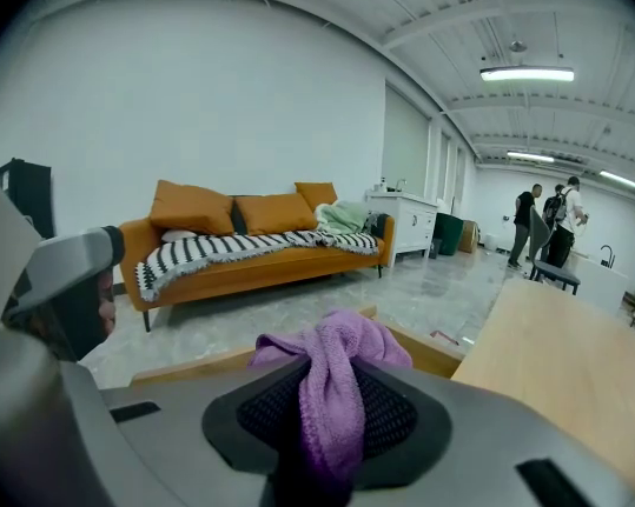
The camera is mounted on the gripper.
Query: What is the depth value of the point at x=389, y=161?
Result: 2.30 metres.
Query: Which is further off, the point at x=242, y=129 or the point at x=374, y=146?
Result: The point at x=374, y=146.
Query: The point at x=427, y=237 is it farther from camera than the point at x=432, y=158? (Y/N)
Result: N.
